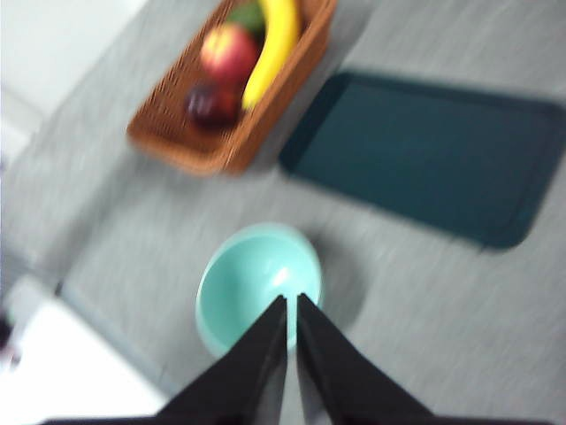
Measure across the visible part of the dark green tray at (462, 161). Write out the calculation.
True size: about 26.6 cm
Opposite edges: (315, 99), (547, 185)
Size in pixels = sqrt((547 - 315)^2 + (185 - 99)^2) = 247 px
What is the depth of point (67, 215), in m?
0.586
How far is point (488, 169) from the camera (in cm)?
36.7
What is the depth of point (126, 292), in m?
0.476
